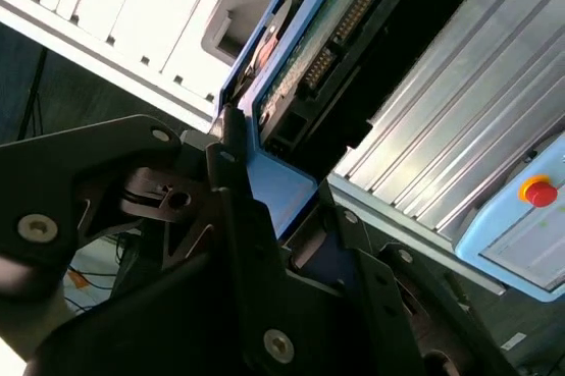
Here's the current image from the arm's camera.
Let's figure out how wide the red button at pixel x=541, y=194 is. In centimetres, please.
around 2.9 centimetres

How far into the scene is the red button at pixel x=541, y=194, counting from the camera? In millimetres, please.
around 449 millimetres

